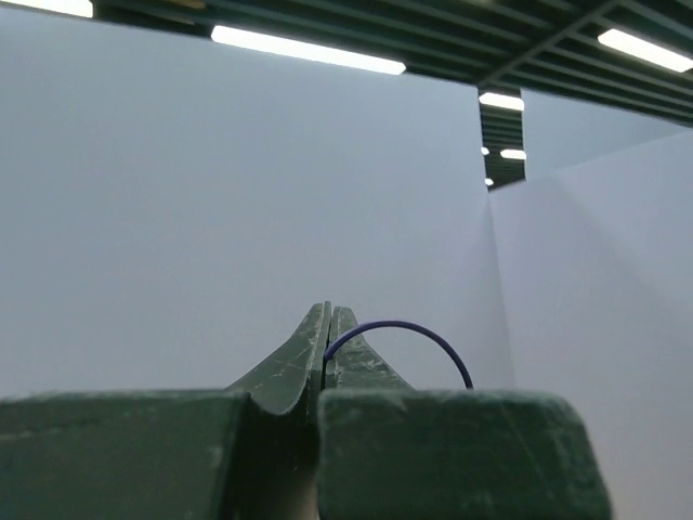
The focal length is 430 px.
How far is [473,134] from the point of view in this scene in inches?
40.18

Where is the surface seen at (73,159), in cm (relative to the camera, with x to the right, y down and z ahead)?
(-41.5, -16.0, 62.9)

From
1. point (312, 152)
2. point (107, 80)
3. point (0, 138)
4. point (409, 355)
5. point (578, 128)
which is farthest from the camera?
point (578, 128)

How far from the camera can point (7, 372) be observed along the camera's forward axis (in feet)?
1.892

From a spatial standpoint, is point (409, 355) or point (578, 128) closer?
point (409, 355)

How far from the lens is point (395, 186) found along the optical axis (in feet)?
2.974

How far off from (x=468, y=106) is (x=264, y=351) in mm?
742

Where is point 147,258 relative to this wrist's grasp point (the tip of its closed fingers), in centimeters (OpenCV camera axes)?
(-31.6, -2.9, 52.3)

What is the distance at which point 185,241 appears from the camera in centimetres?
70.1

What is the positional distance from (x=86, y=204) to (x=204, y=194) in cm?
17.5

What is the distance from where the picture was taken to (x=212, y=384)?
0.708 metres

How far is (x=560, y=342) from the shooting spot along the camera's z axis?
0.946 m

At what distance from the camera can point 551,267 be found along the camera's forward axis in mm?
944

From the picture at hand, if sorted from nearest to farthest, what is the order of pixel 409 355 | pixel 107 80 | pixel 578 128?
pixel 107 80 < pixel 409 355 < pixel 578 128

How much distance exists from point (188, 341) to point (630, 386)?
0.840m

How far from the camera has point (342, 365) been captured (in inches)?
3.56

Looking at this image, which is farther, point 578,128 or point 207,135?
point 578,128

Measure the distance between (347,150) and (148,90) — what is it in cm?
37.0

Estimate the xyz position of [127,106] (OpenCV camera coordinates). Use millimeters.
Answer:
(-355, -254, 670)

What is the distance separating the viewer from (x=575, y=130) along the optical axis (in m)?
1.018

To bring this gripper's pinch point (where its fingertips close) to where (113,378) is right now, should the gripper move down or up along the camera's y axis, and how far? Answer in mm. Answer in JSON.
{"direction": "down", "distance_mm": 154}

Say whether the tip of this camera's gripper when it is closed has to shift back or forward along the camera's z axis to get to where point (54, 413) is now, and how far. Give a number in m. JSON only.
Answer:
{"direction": "back", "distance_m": 0.117}

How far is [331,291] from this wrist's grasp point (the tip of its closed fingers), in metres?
0.675

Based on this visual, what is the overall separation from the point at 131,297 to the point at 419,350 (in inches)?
22.64

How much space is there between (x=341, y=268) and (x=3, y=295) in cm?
53.0

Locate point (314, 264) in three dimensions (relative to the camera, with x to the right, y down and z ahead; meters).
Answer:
(-0.067, -0.002, 0.810)

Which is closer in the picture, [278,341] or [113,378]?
[113,378]
